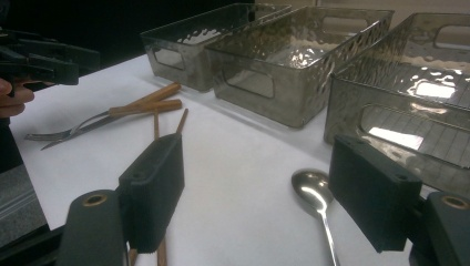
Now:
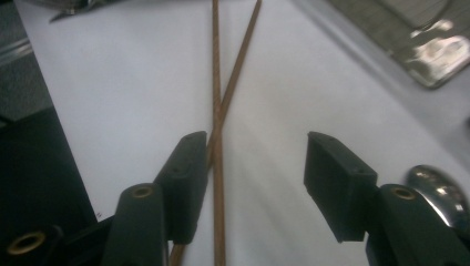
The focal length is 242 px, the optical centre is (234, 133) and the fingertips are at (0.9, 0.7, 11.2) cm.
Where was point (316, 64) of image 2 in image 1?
[226, 133]
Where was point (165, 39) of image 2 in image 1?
[124, 141]
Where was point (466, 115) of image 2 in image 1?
[323, 137]
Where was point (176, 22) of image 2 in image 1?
[132, 131]
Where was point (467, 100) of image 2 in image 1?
[322, 129]
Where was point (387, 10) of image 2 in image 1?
[256, 95]
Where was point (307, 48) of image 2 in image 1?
[219, 126]
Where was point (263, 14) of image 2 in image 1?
[189, 116]
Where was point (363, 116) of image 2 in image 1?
[259, 153]
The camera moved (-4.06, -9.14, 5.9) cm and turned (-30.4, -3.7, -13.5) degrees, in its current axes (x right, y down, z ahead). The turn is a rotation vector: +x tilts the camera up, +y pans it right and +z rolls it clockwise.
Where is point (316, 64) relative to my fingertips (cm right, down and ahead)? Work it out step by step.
In image 1: (226, 133)
Lens distortion: small
Without the rotation = (226, 133) rotated by (30.4, 3.7, 13.5) degrees = (259, -8)
Shift in y = -8 − 64 = -72 px
Pixels from centre = -8 − 133 = -141 px
Depth = (focal length × move down − pixels from centre × move ahead) / shift = (242 × (-9.14) − (-141) × 5.9) / (-72) = (-2211.88 − (-831.9)) / (-72) = -1379.98 / (-72) = 19.2 cm
Right of the camera = (x − centre x) × depth / focal length = (316 − 234) × 19.2 / 242 = 6.5 cm
Down from the camera = (y − centre y) × depth / focal length = (64 − 133) × 19.2 / 242 = -5.5 cm
From the fingertips = (right, down, depth) − fingertips = (6.5, -5.5, 19.2) − (0.9, 0.7, 11.2) = (5.6, -6.2, 8.0) cm
Between the fingers? no
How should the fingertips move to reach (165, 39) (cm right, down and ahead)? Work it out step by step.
In image 1: (124, 141)
Lens distortion: small
Without the rotation = (124, 141) rotated by (30.4, 3.7, 13.5) degrees = (144, -25)
Shift in y = -25 − 39 = -64 px
Pixels from centre = -25 − 133 = -158 px
Depth = (focal length × move down − pixels from centre × move ahead) / shift = (242 × (-9.14) − (-158) × 5.9) / (-64) = (-2211.88 − (-932.2)) / (-64) = -1279.68 / (-64) = 20.0 cm
Right of the camera = (x − centre x) × depth / focal length = (165 − 234) × 20.0 / 242 = -5.7 cm
Down from the camera = (y − centre y) × depth / focal length = (39 − 133) × 20.0 / 242 = -7.8 cm
From the fingertips = (right, down, depth) − fingertips = (-5.7, -7.8, 20.0) − (0.9, 0.7, 11.2) = (-6.6, -8.5, 8.8) cm
Between the fingers? no
